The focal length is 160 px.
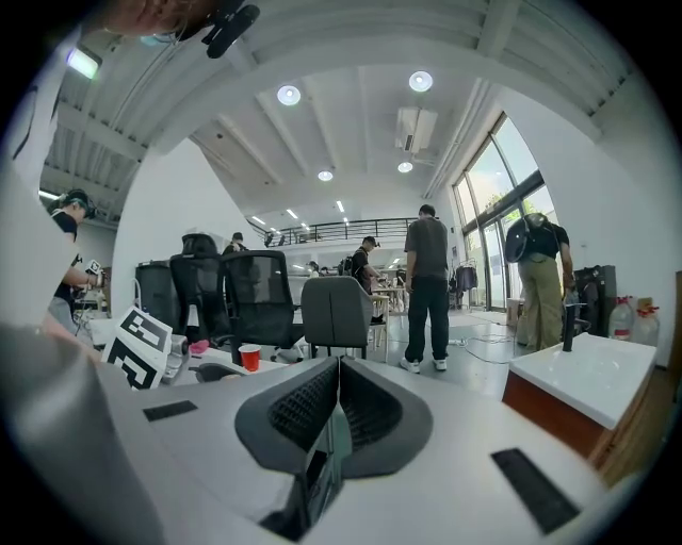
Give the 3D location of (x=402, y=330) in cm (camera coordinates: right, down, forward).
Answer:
(107.4, 96.6, 270.1)

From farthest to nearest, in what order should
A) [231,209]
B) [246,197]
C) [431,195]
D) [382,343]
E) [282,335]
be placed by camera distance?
[246,197] → [431,195] → [231,209] → [382,343] → [282,335]

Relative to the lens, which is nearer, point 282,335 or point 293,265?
point 282,335

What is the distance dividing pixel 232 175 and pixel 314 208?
4.007m

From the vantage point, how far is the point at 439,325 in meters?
1.301

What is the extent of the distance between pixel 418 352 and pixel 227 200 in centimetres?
454.9

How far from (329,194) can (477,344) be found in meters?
6.938

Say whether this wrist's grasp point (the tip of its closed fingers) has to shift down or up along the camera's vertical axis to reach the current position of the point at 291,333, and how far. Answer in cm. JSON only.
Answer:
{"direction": "down", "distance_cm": 32.1}

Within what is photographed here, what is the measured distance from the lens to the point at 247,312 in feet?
3.386

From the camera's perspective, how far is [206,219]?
2484mm

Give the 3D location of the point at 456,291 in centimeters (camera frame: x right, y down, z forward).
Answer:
(364.8, 46.3, 449.5)

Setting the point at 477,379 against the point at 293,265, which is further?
the point at 293,265

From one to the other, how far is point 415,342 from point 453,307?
4504mm

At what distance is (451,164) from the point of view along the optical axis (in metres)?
4.055

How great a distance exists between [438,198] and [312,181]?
5354 mm

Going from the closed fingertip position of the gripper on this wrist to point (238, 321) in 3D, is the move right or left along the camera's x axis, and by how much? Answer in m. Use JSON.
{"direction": "left", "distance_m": 0.368}

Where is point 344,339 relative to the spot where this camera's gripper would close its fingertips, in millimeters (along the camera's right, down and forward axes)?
(22, 313, 800)

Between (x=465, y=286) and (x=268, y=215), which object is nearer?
(x=465, y=286)

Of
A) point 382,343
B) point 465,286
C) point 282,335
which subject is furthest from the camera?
point 465,286

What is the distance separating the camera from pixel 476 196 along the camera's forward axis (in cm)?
374.9

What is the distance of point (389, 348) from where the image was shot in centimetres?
192.2

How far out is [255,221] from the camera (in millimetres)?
7561

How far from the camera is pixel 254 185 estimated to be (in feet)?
21.426

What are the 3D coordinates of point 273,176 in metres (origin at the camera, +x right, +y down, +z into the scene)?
(-2.951, -4.320, 5.944)

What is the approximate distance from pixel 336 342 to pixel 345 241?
5.606 metres

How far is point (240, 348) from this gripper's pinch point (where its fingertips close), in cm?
54.0

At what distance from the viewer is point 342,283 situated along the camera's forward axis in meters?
0.864
